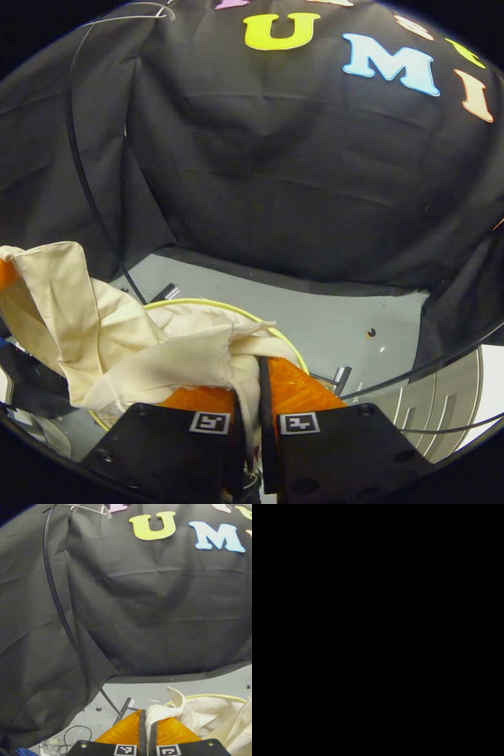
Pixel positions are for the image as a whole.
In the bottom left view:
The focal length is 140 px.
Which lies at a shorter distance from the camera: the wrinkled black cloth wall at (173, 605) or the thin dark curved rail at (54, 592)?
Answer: the thin dark curved rail
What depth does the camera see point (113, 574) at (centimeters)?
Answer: 78.2cm
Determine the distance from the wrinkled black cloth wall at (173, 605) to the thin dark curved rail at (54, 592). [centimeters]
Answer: 62.1cm
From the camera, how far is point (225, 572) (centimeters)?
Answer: 59.3cm
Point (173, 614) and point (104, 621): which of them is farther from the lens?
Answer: point (104, 621)
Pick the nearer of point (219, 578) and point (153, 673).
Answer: point (219, 578)
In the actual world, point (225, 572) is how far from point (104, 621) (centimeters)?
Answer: 84.2cm
